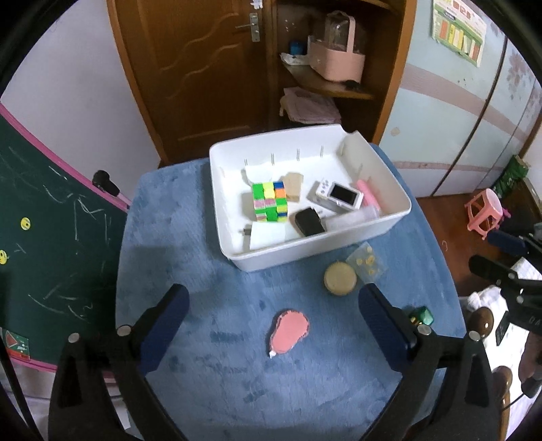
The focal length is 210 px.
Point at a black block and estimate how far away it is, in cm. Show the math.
Location: (308, 221)
Opposite edges: (297, 227), (319, 218)
Span in pixels = √((319 − 297)² + (227 − 218)²) = 24 px
Real span ≈ 4.2 cm
Distance = focal length × real span ÷ span in pixels = 210 × 4.2 ÷ 24 = 36.8 cm
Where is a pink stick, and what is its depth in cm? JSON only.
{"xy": [368, 196], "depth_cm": 37.4}
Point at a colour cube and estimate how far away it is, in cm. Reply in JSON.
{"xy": [270, 202], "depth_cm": 33.4}
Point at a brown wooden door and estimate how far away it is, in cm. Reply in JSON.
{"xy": [203, 68], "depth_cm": 89.7}
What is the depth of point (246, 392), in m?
0.231
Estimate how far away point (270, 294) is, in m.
0.310
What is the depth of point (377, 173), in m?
0.360
